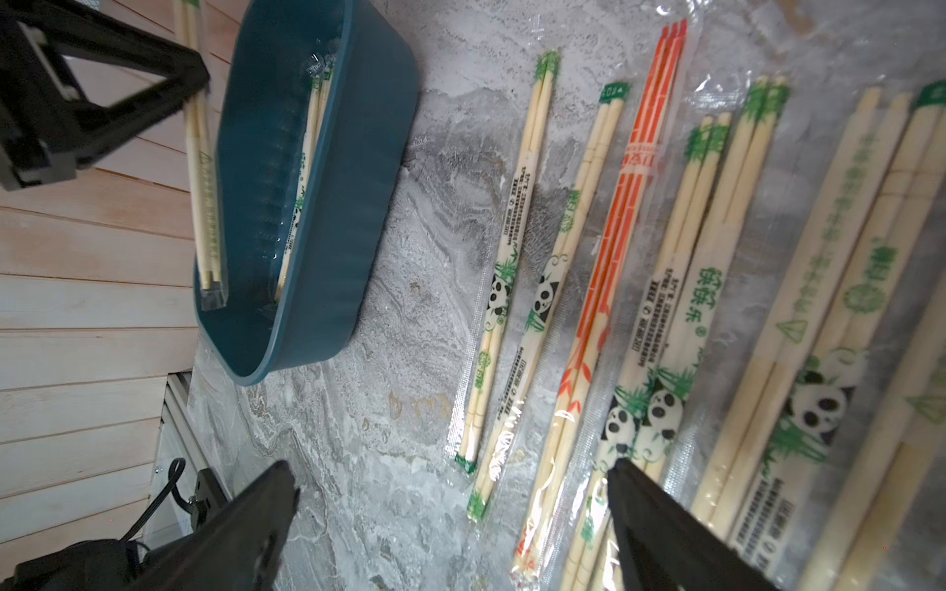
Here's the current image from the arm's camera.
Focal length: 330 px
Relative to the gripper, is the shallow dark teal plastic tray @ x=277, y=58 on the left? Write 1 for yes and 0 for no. 1
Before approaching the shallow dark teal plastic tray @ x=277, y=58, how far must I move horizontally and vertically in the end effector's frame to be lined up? left by 14.2 cm, up by 12.5 cm
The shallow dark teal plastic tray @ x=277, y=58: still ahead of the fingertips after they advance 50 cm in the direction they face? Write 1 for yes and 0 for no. 0
